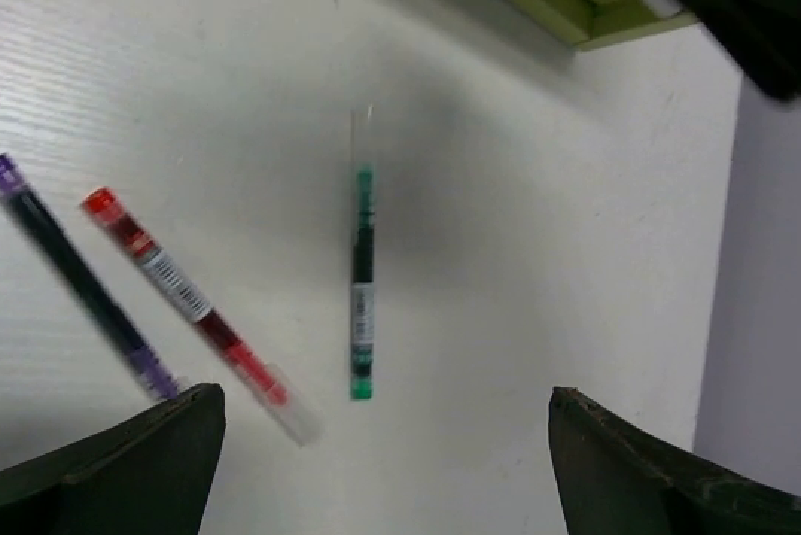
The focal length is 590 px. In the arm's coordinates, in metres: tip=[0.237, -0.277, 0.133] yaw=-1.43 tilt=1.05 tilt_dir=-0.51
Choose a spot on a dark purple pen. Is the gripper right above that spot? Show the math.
Dark purple pen: at (0, 175)
Spot straight below the gripper: (175, 349)
Offset right in the picture: about -0.055 m
Offset up in the picture: about 0.061 m
Picture right, in the arm's axes = (cos(yaw), sin(yaw)) = (cos(-1.43), sin(-1.43)) = (0.140, -0.990)
Picture up, in the arm's axes = (-sin(yaw), cos(yaw)) = (0.990, 0.140)
Move = offset right * picture right + offset up * picture up = -0.055 * (0.140, -0.990) + 0.061 * (0.990, 0.140) = (0.053, 0.063) m
Target = tip + move = (0.237, -0.277) + (0.053, 0.063) = (0.290, -0.214) m
Distance to move = sqrt(0.053^2 + 0.063^2) = 0.082 m
Lined up (within 0.02 m)? 0.082 >= 0.02, so no
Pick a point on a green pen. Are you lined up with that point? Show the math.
Green pen: at (364, 170)
Spot straight below the gripper: (175, 349)
Offset right in the picture: about 0.094 m
Offset up in the picture: about 0.078 m
Picture right, in the arm's axes = (cos(yaw), sin(yaw)) = (cos(-1.43), sin(-1.43)) = (0.140, -0.990)
Picture up, in the arm's axes = (-sin(yaw), cos(yaw)) = (0.990, 0.140)
Move = offset right * picture right + offset up * picture up = 0.094 * (0.140, -0.990) + 0.078 * (0.990, 0.140) = (0.090, -0.082) m
Target = tip + move = (0.237, -0.277) + (0.090, -0.082) = (0.327, -0.359) m
Distance to move = sqrt(0.090^2 + (-0.082)^2) = 0.122 m
Lined up (within 0.02 m)? 0.122 >= 0.02, so no
